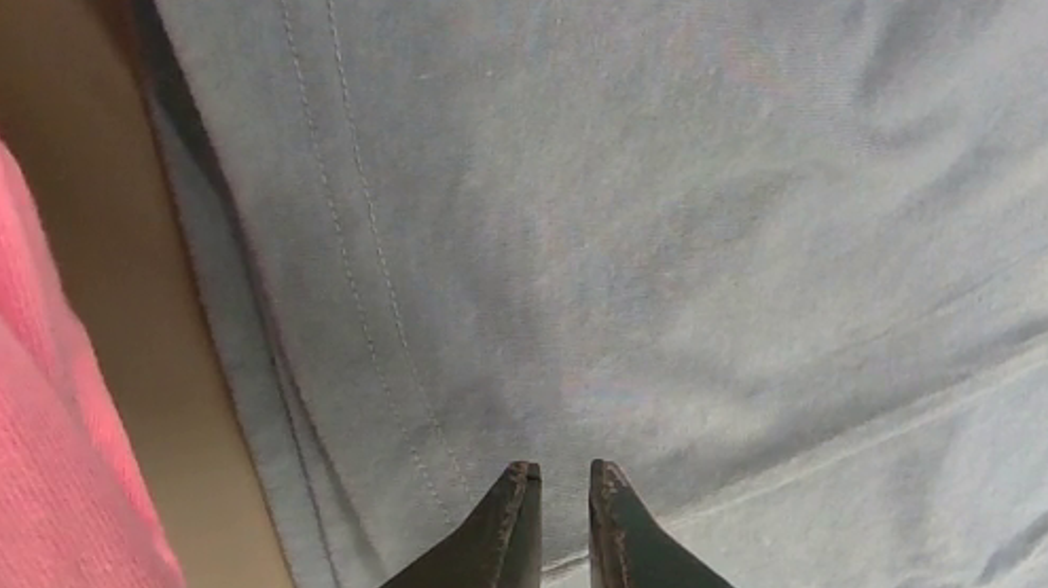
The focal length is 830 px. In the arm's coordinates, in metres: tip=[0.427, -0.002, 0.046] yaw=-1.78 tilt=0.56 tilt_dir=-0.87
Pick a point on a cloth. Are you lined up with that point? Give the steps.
Cloth: at (7, 495)
Spot straight below the gripper: (517, 418)
Gap right in the image ≈ -0.075 m
Gap up in the image ≈ 0.031 m (measured parallel to the ground, though from here the point appears below the landing spot)
Image right, in the arm's axes = (cos(yaw), sin(yaw)) = (cos(-1.78), sin(-1.78)) = (-0.208, -0.978)
Image up, in the arm's axes = (-sin(yaw), cos(yaw)) = (0.978, -0.208)
Move = gap right × image right + gap up × image up = -0.075 × (-0.208, -0.978) + 0.031 × (0.978, -0.208) = (0.046, 0.067) m
Target = tip + move = (0.427, -0.002) + (0.046, 0.067) = (0.473, 0.065) m
Distance to move = √(0.046² + 0.067²) = 0.081 m
Lined up (within 0.02 m)? 0.081 ≥ 0.02, so no
